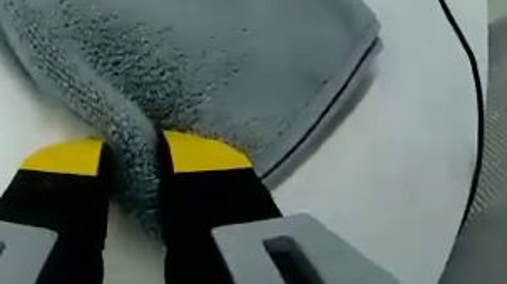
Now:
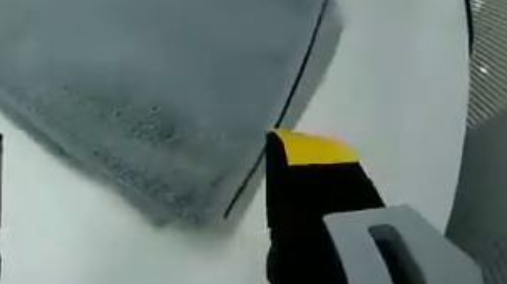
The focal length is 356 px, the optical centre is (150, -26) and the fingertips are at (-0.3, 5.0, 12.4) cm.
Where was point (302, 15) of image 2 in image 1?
[347, 42]
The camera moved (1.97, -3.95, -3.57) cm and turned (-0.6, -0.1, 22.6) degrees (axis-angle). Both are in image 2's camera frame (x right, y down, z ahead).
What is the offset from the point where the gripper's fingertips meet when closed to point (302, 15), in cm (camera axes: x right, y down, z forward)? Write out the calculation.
Match in image 1: (347, 42)
Lens distortion: too large to triangulate
Depth by eye ≈ 22.1 cm
Right of the camera ≈ 10.1 cm
Down from the camera ≈ 2.7 cm
Offset = (right, down, depth) − fingertips = (10.1, 2.7, 22.1) − (-0.3, 5.0, 12.4) = (10.4, -2.3, 9.7) cm
Between the fingers? no
